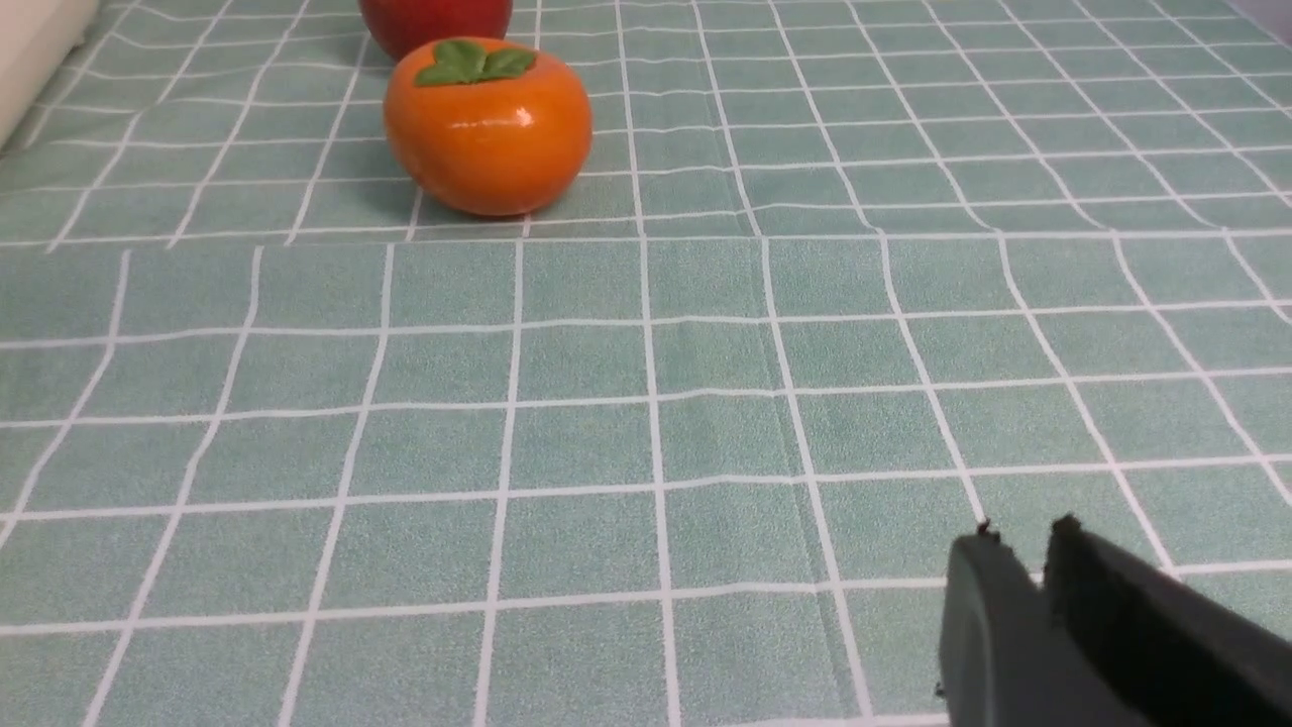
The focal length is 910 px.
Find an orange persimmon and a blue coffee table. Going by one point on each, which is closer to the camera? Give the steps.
Orange persimmon: at (487, 125), depth ≈ 35.0 cm
Blue coffee table: at (707, 405), depth ≈ 30.7 cm
Depths: 30.7 < 35.0
Closer: blue coffee table
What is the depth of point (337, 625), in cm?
24.7
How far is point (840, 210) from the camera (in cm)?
39.7
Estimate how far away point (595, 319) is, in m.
0.34
